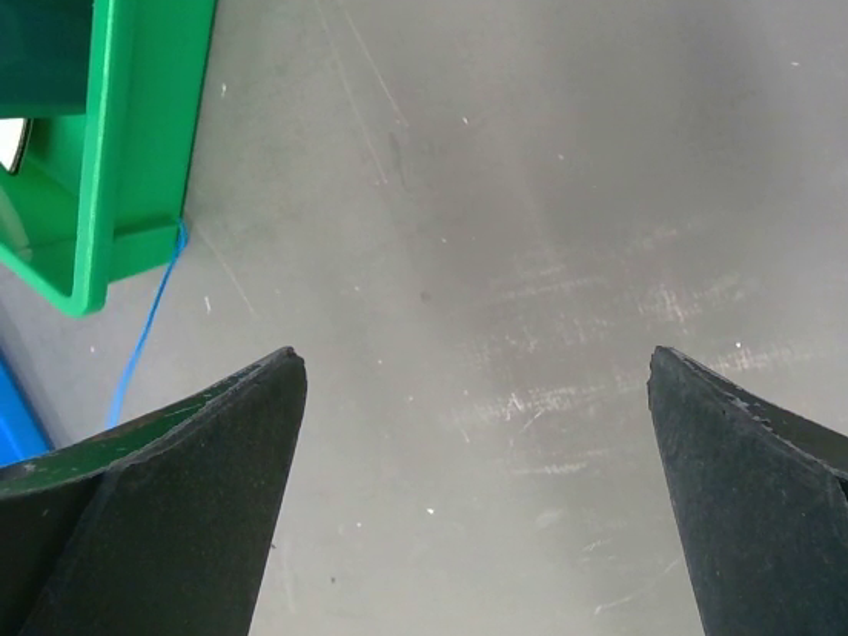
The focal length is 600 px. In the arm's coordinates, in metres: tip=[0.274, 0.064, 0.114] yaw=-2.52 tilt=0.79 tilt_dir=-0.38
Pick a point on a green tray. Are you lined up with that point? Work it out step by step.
Green tray: pixel (89, 206)
Going straight down, the gripper lands at: (601, 277)
Gap right in the picture ≈ -0.220 m
Gap up in the picture ≈ 0.020 m
Picture right, in the arm's axes = (cos(yaw), sin(yaw)) = (cos(-2.52), sin(-2.52)) = (-0.813, -0.582)
Picture up, in the arm's axes = (-sin(yaw), cos(yaw)) = (0.582, -0.813)
Move = gap right * picture right + gap up * picture up = -0.220 * (-0.813, -0.582) + 0.020 * (0.582, -0.813) = (0.191, 0.112) m
Goal = tip + move = (0.274, 0.064) + (0.191, 0.112) = (0.465, 0.176) m
Distance to move = sqrt(0.191^2 + 0.112^2) = 0.221 m
Lined up (within 0.02 m)? 0.221 >= 0.02, so no
